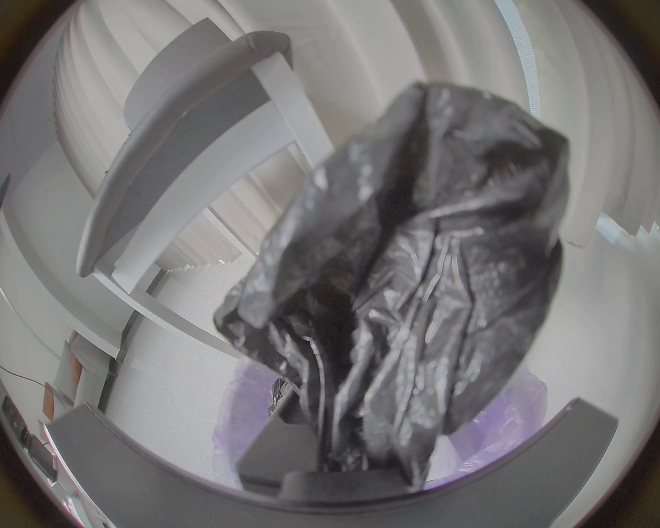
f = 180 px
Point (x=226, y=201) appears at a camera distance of 0.620 metres.
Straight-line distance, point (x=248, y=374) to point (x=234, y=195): 0.655 metres.
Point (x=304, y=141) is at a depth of 0.124 metres.
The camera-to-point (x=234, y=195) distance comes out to 0.605 metres.
